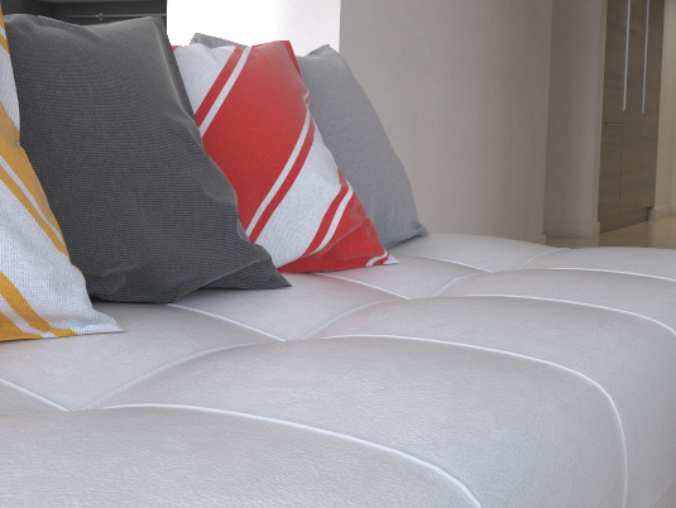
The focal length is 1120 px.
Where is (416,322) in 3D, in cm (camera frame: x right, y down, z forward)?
(10, 9, 141)

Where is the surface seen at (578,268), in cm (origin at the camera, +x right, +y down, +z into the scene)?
(44, 3, 208)

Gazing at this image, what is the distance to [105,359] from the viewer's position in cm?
117

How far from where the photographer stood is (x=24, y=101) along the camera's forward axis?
139 centimetres

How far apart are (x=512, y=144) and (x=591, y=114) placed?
65.1 inches

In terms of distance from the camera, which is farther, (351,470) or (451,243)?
(451,243)

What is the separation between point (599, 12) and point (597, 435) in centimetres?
633

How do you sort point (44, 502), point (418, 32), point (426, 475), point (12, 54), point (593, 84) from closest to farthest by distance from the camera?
point (44, 502) → point (426, 475) → point (12, 54) → point (418, 32) → point (593, 84)

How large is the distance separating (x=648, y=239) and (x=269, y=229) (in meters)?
5.95

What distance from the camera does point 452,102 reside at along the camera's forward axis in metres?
4.94

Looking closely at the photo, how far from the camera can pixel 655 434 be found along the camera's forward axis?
1355mm

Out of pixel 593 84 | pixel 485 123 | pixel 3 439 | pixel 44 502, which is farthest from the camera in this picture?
pixel 593 84

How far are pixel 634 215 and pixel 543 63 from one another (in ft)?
9.16

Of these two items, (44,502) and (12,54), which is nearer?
(44,502)

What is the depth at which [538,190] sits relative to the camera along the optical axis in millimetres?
6173

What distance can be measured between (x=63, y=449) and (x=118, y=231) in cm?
63

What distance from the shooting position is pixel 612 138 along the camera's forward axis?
24.8ft

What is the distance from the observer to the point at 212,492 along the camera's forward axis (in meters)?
0.73

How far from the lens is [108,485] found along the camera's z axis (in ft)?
2.37

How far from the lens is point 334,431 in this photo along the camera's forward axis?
0.93 m

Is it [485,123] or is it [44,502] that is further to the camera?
[485,123]

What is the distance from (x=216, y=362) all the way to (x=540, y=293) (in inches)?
28.4

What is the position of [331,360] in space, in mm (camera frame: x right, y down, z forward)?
(-6, 107, 1136)
